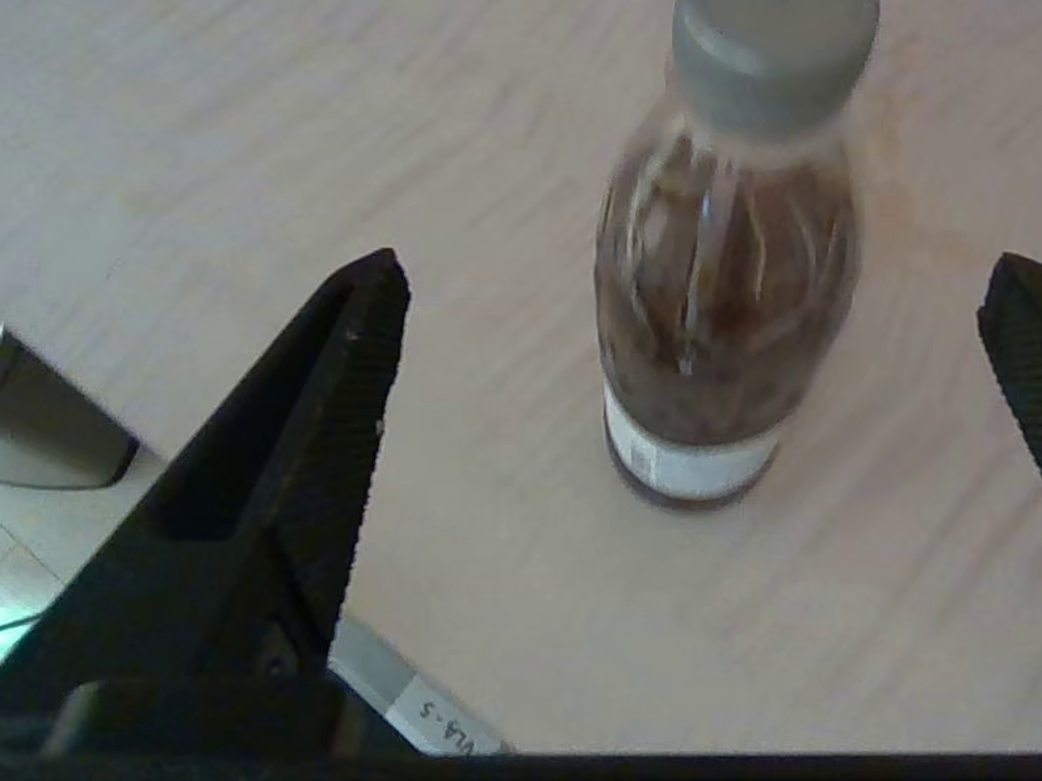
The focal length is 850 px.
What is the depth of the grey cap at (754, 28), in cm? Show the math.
Physical size ≈ 3.0 cm
Endpoints: (675, 16), (871, 46)
Apparent size = √((871 - 675)² + (46 - 16)²) = 198 px
Distance = focal length · physical size / apparent size = 850 · 3.0 / 198 = 12.9 cm
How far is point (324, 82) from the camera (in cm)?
40.7
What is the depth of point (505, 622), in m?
0.307
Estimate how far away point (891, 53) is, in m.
0.411
